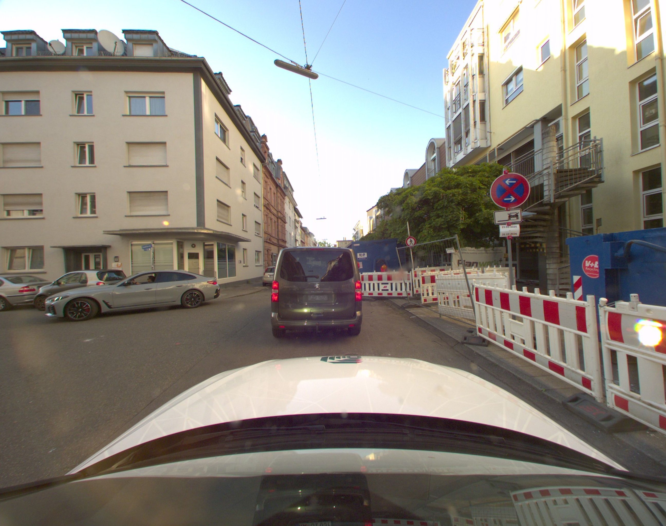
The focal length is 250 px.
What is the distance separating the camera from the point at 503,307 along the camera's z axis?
12.2 feet

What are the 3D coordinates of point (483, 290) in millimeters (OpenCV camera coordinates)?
(2465, 479, 4224)

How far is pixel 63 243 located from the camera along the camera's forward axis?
13465 millimetres

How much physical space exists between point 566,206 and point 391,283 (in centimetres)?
762

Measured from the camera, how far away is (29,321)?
299 inches

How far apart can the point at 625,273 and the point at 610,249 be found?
0.35 metres

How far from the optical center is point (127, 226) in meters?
13.6

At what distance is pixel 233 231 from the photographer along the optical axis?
1822cm

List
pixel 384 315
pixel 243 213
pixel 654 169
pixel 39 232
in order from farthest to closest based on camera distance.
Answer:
pixel 243 213
pixel 39 232
pixel 654 169
pixel 384 315

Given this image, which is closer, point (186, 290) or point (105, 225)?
point (186, 290)

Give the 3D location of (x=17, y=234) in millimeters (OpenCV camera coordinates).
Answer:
(-17191, -1414, 13358)

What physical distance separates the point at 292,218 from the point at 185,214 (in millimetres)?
34182

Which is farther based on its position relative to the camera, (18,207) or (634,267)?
(18,207)

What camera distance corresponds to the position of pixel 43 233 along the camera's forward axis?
529 inches

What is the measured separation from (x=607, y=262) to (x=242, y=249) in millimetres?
20231

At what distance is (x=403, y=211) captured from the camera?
1044 centimetres

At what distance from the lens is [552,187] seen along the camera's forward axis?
842cm

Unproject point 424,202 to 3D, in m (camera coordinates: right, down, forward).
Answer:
(3.52, -2.36, 10.07)

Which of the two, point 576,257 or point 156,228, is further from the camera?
point 156,228

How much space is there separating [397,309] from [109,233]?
14557 millimetres

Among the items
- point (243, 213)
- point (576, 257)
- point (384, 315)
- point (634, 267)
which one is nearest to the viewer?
point (634, 267)

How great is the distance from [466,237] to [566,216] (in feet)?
13.2

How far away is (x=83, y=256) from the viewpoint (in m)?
14.0
